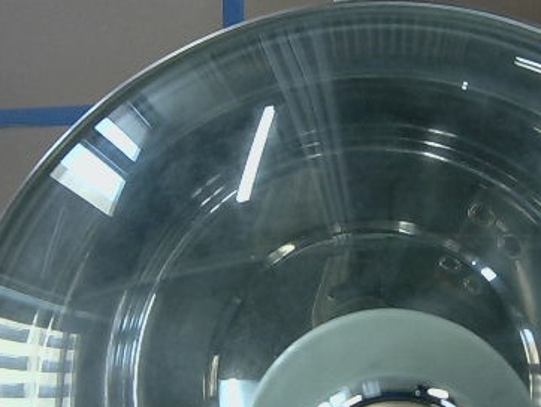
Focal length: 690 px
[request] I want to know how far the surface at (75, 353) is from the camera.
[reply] 8.2 inches.
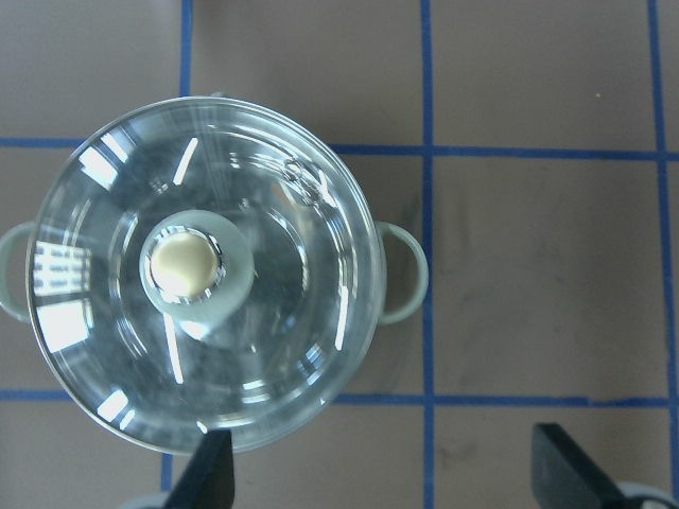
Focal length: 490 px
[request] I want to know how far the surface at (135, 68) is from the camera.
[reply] 18.9 inches.
